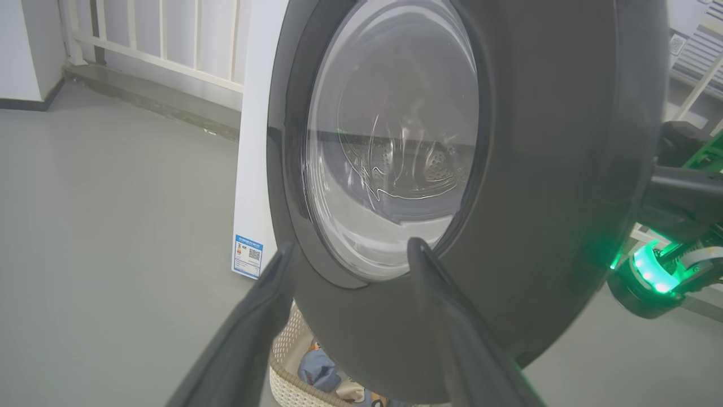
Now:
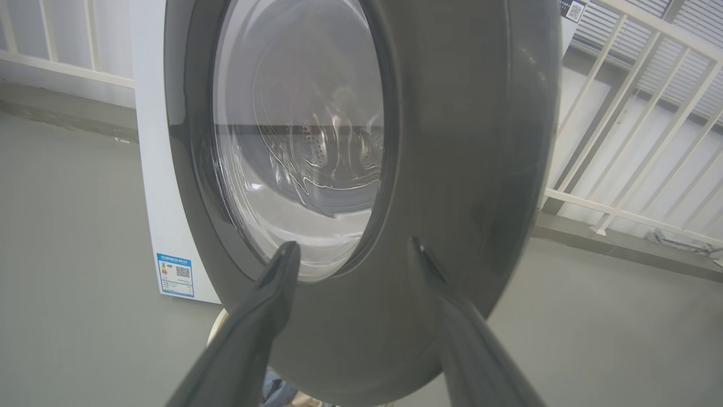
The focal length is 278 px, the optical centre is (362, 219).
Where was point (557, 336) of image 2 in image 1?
[614, 384]
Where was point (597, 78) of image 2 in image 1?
[694, 109]
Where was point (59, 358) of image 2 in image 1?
[146, 312]
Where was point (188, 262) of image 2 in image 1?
[261, 246]
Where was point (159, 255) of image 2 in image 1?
[237, 236]
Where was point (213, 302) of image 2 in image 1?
hidden
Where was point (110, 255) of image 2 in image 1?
[194, 231]
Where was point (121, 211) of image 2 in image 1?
[205, 194]
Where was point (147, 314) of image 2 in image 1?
[219, 287]
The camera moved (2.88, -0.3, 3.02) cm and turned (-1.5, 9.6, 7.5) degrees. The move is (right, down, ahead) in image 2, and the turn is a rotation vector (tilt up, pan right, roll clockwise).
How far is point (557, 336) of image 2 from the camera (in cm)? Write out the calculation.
Same point in image 1: (614, 384)
Lens distortion: too large to triangulate
Depth by eye: about 85.6 cm
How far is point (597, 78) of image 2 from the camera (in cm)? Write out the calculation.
Same point in image 1: (694, 109)
Lens distortion: too large to triangulate
Depth by eye: about 127.4 cm
